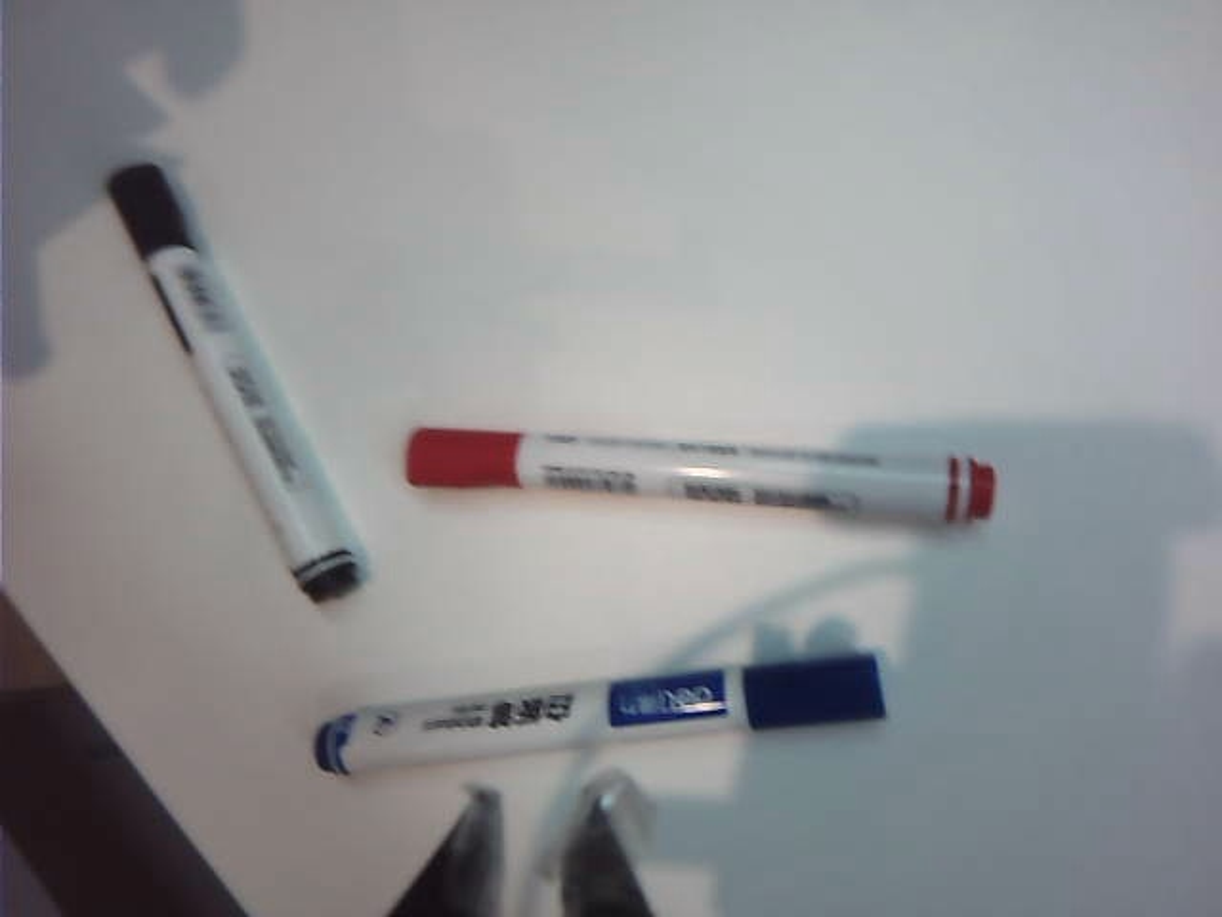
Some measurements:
If you convert top-origin pixel y to y-up coordinates using y' = height - y, which has the larger y', the red marker at (951,488) or the blue marker at (808,692)?
(1) the blue marker
(2) the red marker
2
If you cut the picture in two and binned the half without the blue marker at (808,692), which half, left or right, did you bin?
(1) right
(2) left
2
